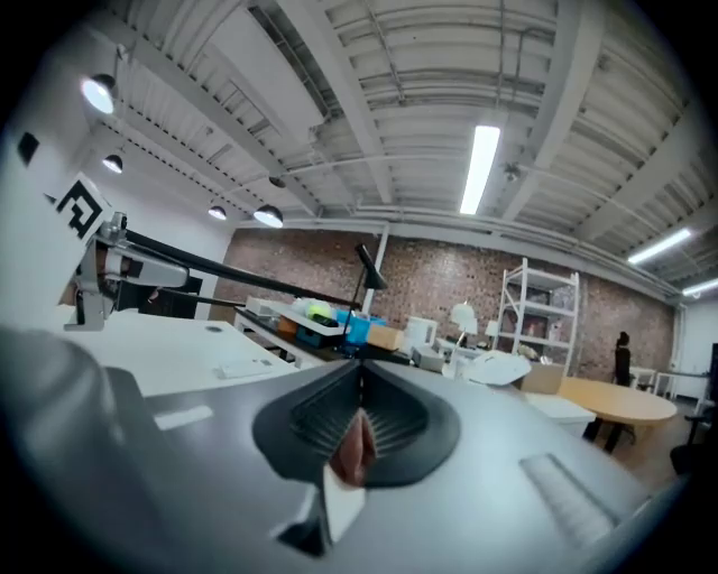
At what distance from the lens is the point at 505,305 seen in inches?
79.78

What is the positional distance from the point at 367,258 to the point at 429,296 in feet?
6.940

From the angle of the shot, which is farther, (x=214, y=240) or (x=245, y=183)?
(x=214, y=240)

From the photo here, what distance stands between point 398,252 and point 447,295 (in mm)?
1087

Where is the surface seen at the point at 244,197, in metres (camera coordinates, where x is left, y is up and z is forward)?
(3.177, 2.241, 3.827)

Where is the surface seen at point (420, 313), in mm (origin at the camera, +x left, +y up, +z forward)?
(-939, -527, 2566)

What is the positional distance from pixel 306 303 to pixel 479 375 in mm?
920

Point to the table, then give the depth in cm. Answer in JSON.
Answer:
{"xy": [241, 369], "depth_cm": 32.1}

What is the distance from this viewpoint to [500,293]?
2.186m

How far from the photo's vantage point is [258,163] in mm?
2237

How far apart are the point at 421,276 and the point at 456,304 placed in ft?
2.329

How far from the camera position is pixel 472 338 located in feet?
7.205

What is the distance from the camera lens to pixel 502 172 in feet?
5.153

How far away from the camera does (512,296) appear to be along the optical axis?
2.077 metres

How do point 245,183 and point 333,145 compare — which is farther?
point 245,183

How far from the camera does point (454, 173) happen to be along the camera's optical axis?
192.3 centimetres

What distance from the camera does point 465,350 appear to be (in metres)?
1.621

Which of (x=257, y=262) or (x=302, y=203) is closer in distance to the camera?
(x=302, y=203)
